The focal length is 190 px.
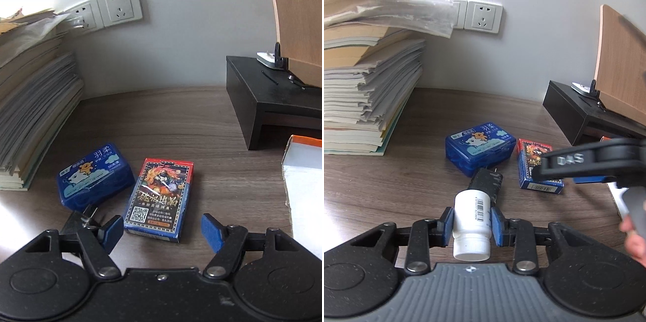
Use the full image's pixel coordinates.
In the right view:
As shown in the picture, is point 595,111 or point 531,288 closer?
point 531,288

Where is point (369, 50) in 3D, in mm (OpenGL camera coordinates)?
(-125, 125, -149)

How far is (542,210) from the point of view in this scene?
0.727 ft

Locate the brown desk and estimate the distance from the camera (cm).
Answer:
(361, 183), 19.6 cm

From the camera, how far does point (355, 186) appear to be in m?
0.189

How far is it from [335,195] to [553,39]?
56.8 cm

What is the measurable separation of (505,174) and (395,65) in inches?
9.20

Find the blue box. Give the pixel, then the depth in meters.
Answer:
(480, 151), 0.232 meters

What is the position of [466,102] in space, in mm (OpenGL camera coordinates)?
(-42, 134, -411)

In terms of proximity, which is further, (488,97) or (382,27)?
(488,97)

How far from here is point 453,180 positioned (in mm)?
231

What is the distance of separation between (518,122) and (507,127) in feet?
0.131

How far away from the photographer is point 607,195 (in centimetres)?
26.5

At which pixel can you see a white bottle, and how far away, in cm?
(471, 220), 13.2 cm

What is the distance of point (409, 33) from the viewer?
30.6 centimetres

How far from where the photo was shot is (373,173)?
21.2 centimetres

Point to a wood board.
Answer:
(626,66)

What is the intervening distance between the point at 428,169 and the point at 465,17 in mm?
377

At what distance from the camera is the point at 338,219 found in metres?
0.151

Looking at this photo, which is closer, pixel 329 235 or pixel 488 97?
pixel 329 235

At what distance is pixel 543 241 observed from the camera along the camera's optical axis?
93mm
